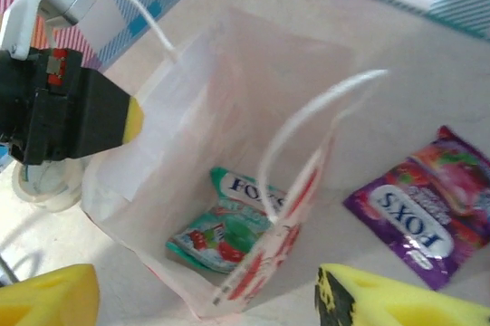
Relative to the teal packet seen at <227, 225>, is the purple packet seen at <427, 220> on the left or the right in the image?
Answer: right
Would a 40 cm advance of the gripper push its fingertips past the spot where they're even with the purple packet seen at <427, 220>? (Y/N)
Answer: Y
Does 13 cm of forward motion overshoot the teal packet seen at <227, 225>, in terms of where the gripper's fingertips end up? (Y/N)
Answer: N
